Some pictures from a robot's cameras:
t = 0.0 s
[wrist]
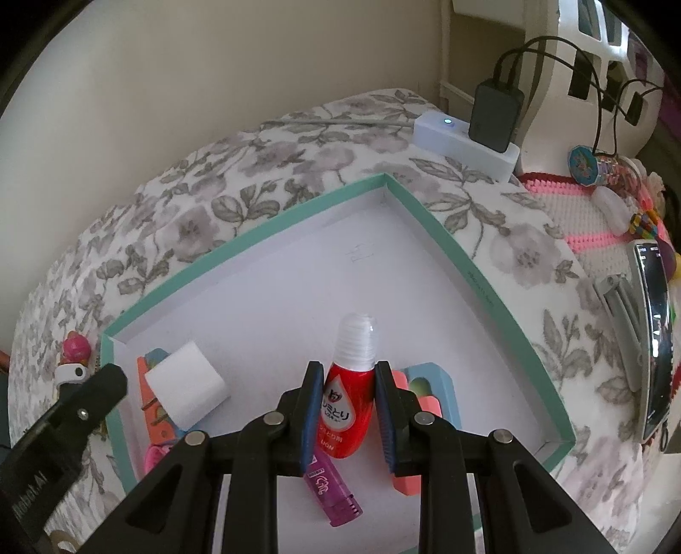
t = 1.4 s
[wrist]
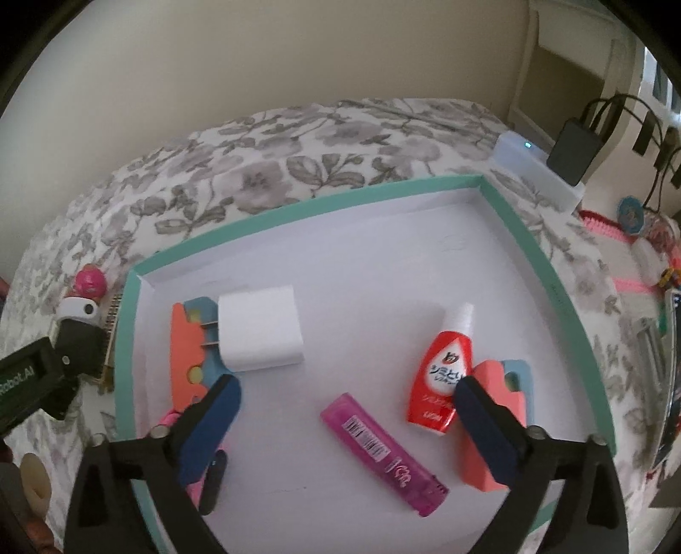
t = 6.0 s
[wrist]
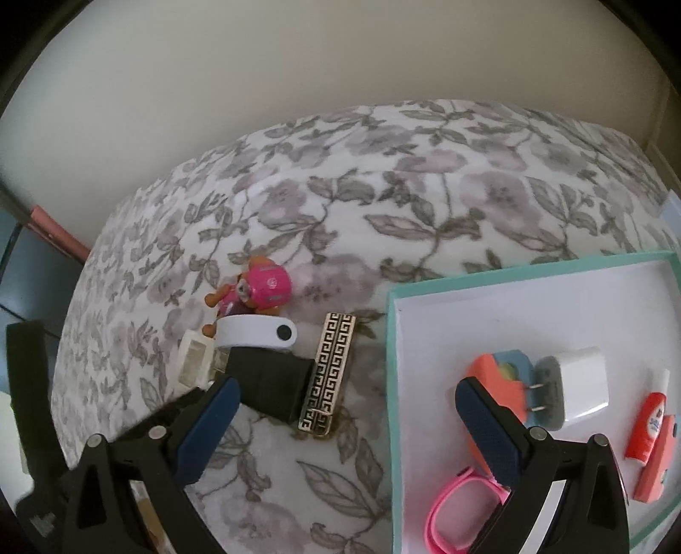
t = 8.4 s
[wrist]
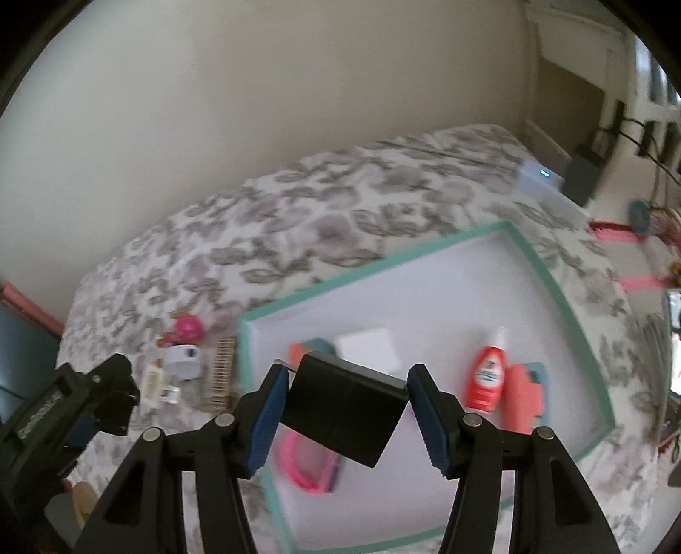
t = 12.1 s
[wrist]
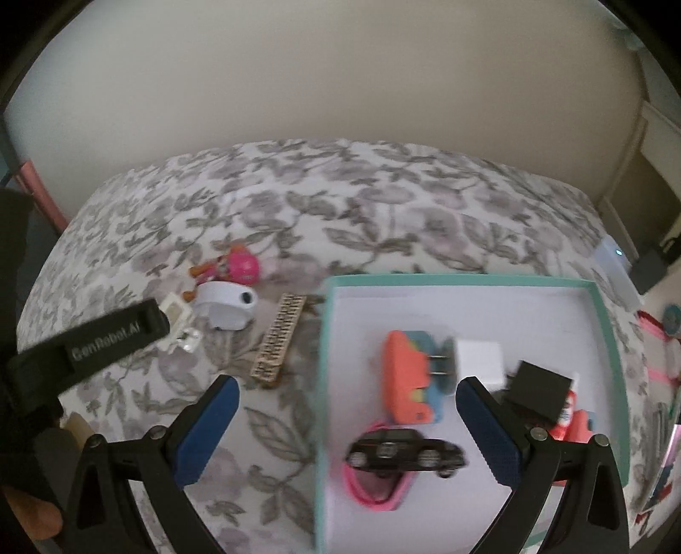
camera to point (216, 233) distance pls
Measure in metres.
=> Around 0.289 metres
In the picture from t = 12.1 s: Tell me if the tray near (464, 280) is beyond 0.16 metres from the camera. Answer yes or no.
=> Yes
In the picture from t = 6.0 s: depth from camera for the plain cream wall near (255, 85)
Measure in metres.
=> Around 0.302 metres
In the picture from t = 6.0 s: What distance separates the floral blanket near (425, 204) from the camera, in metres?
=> Around 0.199 metres
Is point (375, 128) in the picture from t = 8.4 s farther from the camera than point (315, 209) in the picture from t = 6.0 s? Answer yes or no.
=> Yes
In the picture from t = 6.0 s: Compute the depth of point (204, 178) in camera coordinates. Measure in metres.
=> Around 0.344 metres
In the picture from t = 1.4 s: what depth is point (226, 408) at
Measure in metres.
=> Around 0.089 metres
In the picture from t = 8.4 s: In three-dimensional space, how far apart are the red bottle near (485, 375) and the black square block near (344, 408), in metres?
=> Around 0.130 metres
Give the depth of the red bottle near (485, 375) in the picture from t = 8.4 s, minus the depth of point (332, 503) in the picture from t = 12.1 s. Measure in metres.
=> 0.025 metres
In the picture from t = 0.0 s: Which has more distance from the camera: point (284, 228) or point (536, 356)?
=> Point (284, 228)
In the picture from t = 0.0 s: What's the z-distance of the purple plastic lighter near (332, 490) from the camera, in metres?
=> Around 0.113 metres
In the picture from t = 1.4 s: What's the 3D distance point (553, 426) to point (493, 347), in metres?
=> Around 0.071 metres
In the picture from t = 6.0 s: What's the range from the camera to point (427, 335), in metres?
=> Around 0.159 metres
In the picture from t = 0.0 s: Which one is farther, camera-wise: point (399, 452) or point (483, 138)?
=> Point (483, 138)
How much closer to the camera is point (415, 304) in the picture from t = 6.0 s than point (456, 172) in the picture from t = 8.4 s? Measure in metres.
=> 0.143 metres
